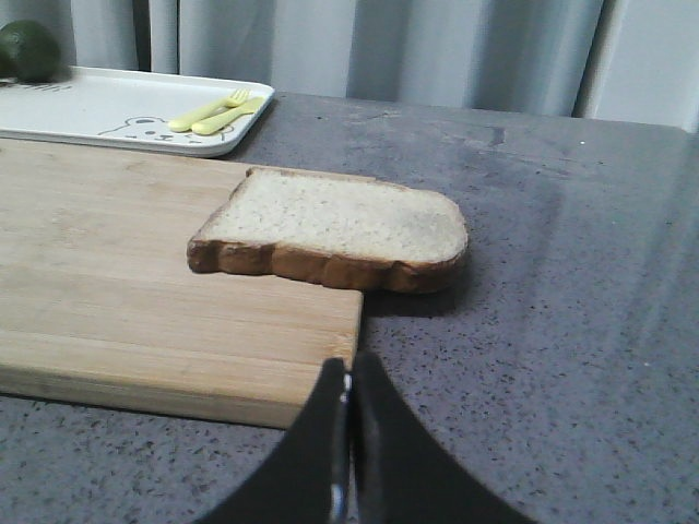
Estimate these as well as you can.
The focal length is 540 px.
Q1. From the camera, how far is the tabletop at (x=568, y=285)?
(A) 154 millimetres (B) 317 millimetres
A1. B

Q2. How much extra distance from the camera does point (x=571, y=343) have compared with point (x=154, y=381)?
(A) 23 millimetres (B) 47 millimetres (C) 33 millimetres (D) 67 millimetres
A2. D

Q3. What's farther from the viewpoint: point (x=566, y=302) or point (x=217, y=285)?
(A) point (x=566, y=302) (B) point (x=217, y=285)
A3. A

Q4. How much larger is the depth of point (x=232, y=120) than that of point (x=162, y=456)?
(A) 593 millimetres (B) 981 millimetres (C) 1623 millimetres (D) 359 millimetres
A4. D

Q5. How much distance separates the camera from point (x=99, y=360)?
(A) 805 millimetres (B) 207 millimetres (C) 105 millimetres (D) 408 millimetres
A5. B

